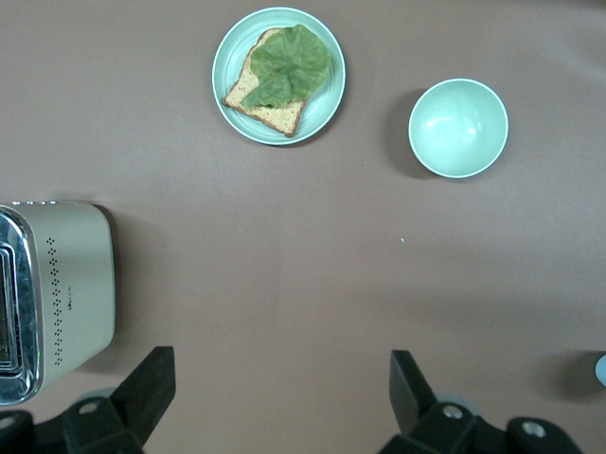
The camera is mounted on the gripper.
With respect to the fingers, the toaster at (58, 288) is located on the left.
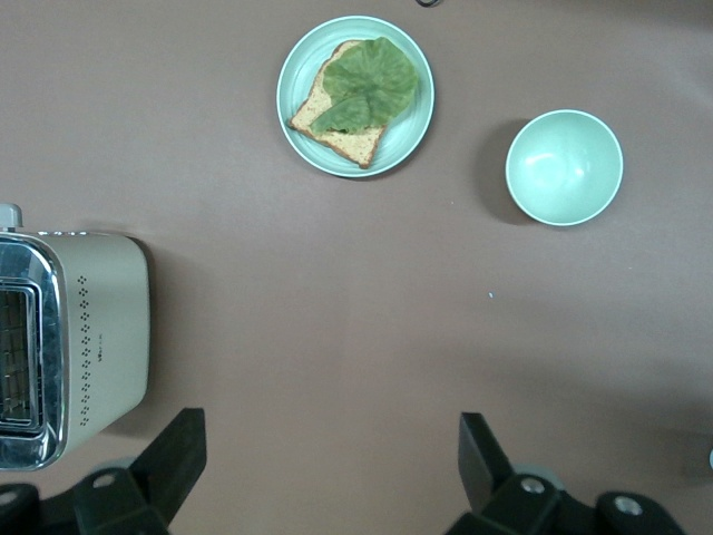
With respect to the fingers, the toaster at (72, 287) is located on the left.
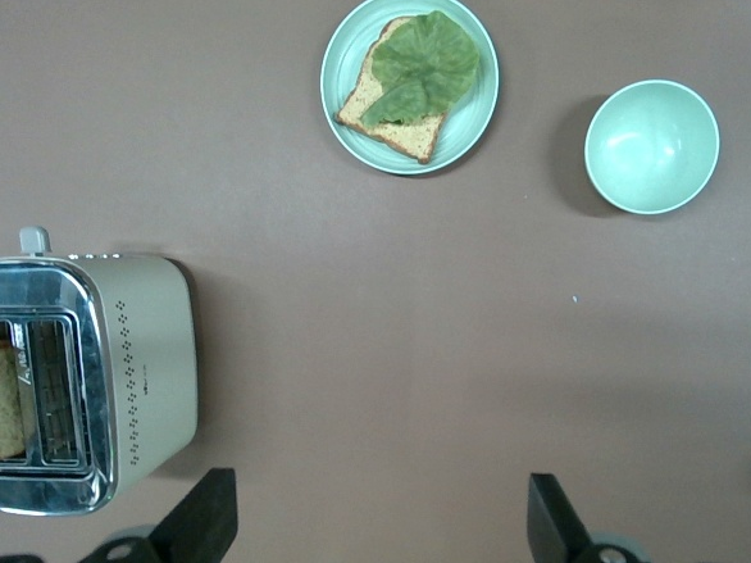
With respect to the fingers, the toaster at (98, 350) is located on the left.
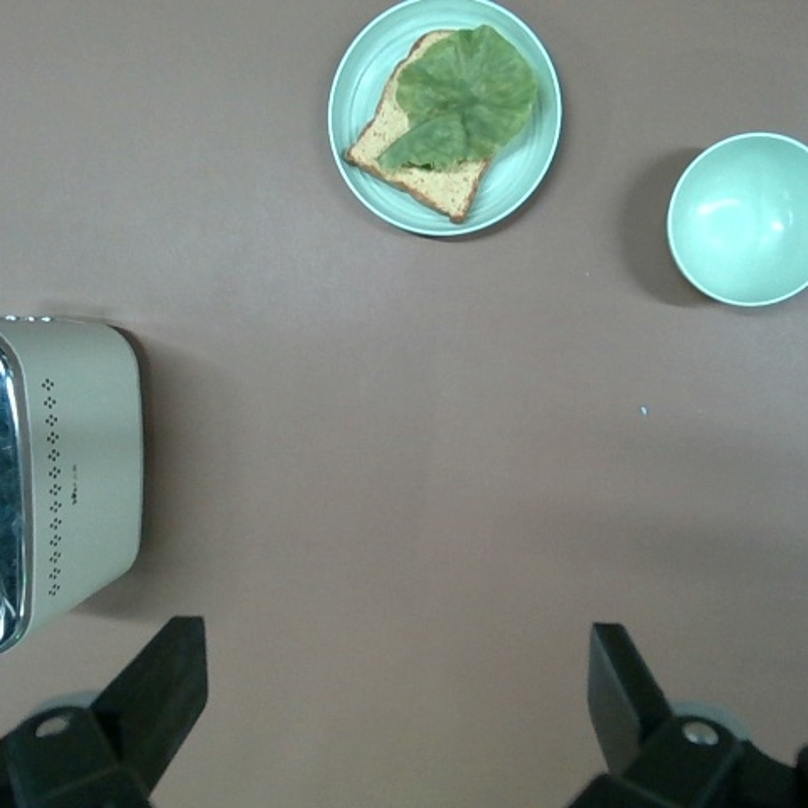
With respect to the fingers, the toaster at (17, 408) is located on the left.
